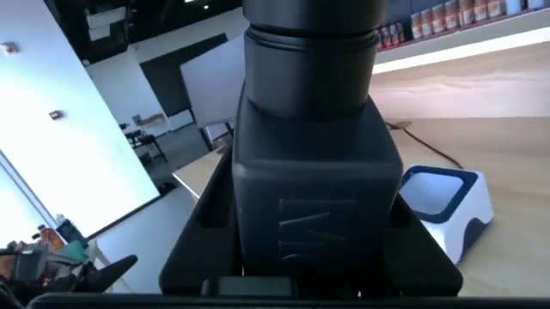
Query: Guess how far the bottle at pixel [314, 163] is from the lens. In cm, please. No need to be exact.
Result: 6 centimeters from the camera.
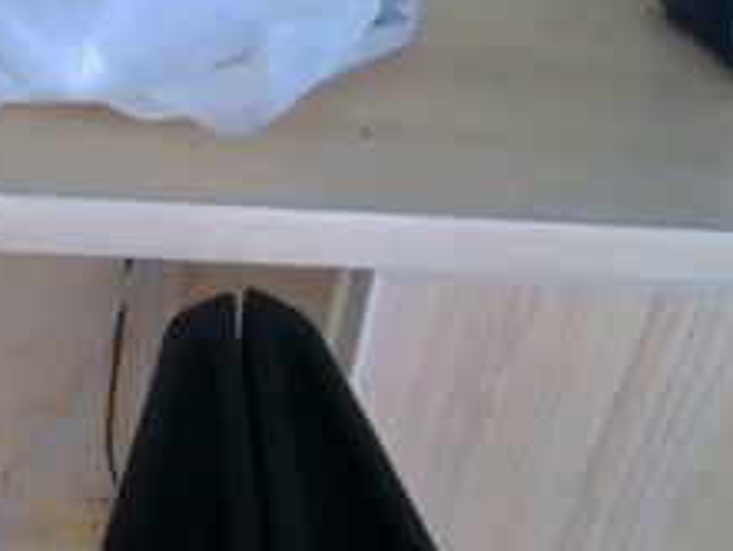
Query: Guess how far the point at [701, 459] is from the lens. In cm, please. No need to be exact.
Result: 40 centimeters from the camera.
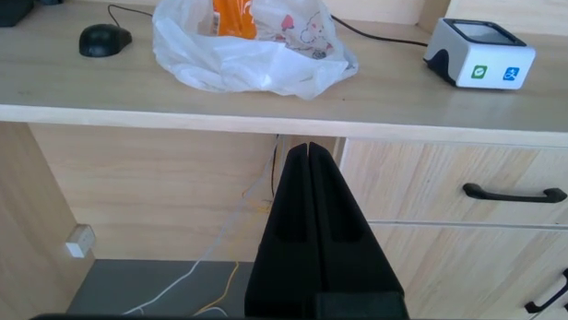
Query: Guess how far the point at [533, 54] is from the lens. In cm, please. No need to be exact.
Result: 39 centimeters from the camera.
